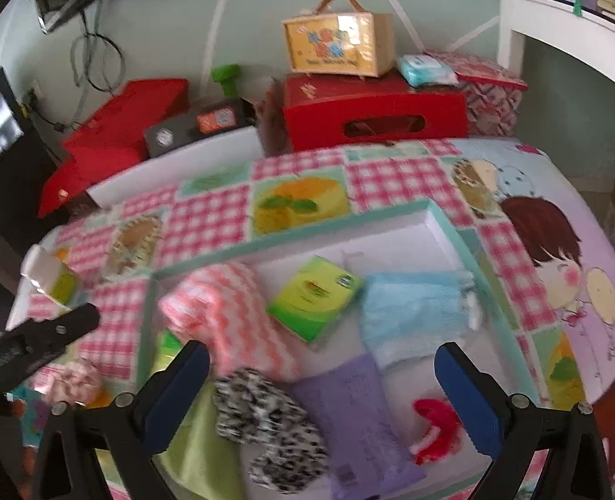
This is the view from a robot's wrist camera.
Between the blue cloth @ (x=411, y=313) and the black-and-white scrunchie @ (x=270, y=427), what's the distance? 11.9 cm
Between the spot at pixel (x=269, y=487) and the green cloth @ (x=200, y=450), what's the distance? 5.6 cm
Between the green tissue pack @ (x=315, y=296) and the purple packet @ (x=359, y=427), what's the distance? 10.0 cm
Between the spot at pixel (x=484, y=124) and the pink-and-white fuzzy sock @ (x=226, y=304), what's the distance? 61.4 cm
Between the spot at pixel (x=524, y=286) and the shallow teal-rimmed tray @ (x=446, y=235), what's the distance? 9.3 cm
